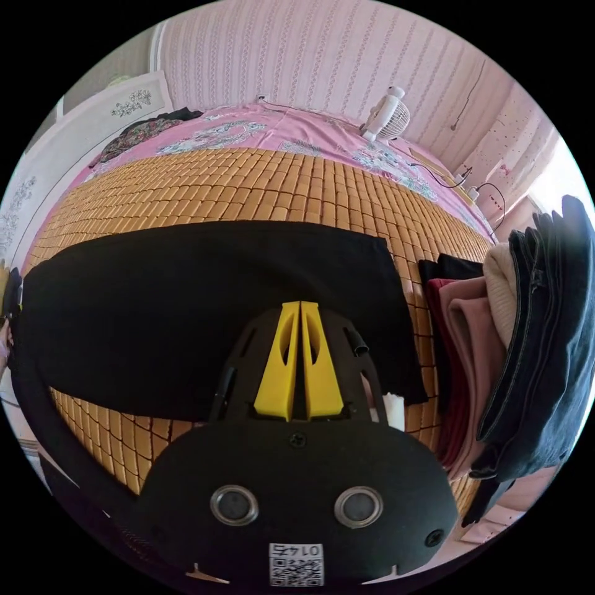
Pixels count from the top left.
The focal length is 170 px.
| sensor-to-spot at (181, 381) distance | 5.2 in |
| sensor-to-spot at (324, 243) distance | 8.5 in |
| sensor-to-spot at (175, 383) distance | 5.1 in |
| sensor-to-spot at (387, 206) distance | 11.8 in |
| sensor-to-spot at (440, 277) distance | 8.8 in |
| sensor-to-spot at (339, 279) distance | 7.7 in |
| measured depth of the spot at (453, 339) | 5.6 in |
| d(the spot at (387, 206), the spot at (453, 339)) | 11.3 in |
